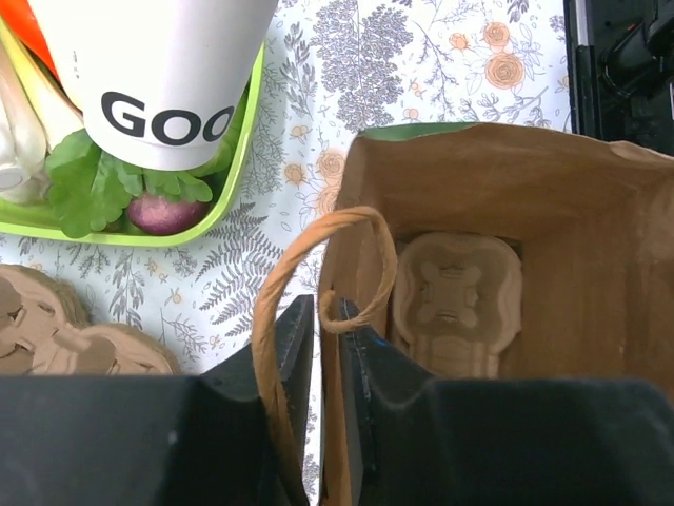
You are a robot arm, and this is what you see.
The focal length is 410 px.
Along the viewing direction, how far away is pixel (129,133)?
6.7 in.

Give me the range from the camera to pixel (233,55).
6.1 in.

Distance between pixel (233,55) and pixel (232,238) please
10.9 in.

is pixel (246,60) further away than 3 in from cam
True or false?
True.

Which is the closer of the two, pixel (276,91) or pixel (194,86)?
Pixel (194,86).

